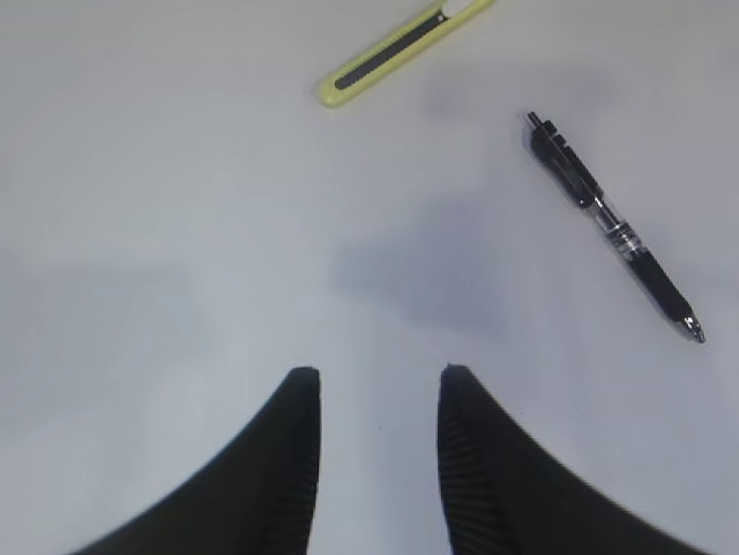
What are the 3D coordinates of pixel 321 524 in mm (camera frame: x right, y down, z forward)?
(-22, 121, 261)

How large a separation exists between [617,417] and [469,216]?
0.12m

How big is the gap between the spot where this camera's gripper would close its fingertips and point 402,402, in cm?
15.9

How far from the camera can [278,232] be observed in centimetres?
28.4

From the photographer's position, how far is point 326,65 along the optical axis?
0.30 metres

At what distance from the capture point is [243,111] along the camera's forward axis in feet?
0.96

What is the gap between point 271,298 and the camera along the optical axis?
0.28m

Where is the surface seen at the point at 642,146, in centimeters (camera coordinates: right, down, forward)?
(14.9, -6.2, 31.5)

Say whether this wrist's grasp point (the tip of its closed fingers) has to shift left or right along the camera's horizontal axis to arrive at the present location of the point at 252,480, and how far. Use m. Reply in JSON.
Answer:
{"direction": "left", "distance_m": 0.018}

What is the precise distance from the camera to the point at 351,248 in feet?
0.94

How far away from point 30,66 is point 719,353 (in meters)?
0.38

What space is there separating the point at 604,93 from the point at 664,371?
0.503 feet

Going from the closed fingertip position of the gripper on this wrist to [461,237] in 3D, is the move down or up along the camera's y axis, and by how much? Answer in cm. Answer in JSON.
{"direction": "up", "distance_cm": 4.3}

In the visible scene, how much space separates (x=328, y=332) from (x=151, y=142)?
0.13 metres

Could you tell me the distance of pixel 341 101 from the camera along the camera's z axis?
0.973ft

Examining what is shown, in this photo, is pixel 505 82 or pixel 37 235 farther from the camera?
pixel 505 82

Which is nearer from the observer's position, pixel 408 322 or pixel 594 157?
pixel 408 322

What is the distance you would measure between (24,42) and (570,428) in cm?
33.3

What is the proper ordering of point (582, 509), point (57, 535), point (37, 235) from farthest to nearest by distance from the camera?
point (37, 235) → point (57, 535) → point (582, 509)

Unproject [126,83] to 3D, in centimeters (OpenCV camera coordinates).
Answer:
(-12.3, -8.8, 28.9)

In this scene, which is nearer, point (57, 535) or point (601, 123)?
point (57, 535)

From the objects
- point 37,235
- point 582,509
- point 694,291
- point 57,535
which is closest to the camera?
point 582,509

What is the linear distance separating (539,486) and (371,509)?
20.8cm

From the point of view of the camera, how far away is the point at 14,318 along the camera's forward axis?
263 millimetres

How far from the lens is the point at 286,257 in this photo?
0.924 ft

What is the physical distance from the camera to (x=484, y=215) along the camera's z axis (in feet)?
0.97

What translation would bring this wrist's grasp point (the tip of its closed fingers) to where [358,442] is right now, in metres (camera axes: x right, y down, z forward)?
(-0.008, 0.055, 0.149)
